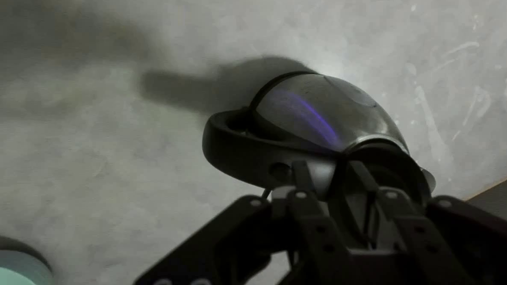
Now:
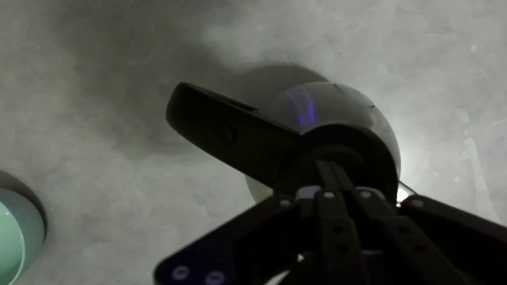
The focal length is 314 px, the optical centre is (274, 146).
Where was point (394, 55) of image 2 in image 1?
[350, 27]
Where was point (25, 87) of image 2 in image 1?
out of view
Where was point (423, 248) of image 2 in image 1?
on the gripper
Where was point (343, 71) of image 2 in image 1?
[309, 51]
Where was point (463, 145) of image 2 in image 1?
[414, 93]
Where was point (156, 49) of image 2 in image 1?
[116, 65]
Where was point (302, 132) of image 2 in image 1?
[337, 149]
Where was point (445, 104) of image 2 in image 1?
[397, 61]
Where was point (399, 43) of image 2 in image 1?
[352, 15]
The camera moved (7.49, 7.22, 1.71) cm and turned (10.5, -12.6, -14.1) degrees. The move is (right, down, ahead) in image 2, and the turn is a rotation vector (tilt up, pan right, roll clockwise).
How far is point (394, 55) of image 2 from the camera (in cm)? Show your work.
Match in image 1: (350, 27)
Lens distortion: small
With the camera's turn undone = (350, 27) rotated by (-10.5, 12.6, 14.1) degrees = (444, 113)
Disparity in y = 113 - 55 = 58 px
Pixels from centre = 113 - 146 = -33 px
Depth = (focal length · move down - pixels from centre · move ahead) / disparity = (314 · 7.22 - (-33) · 1.71) / 58 = (2267.08 - (-56.43)) / 58 = 2323.51 / 58 = 40.1 cm
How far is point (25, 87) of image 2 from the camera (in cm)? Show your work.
Match in image 1: out of view, so can't triangulate
Depth ≈ 44.8 cm
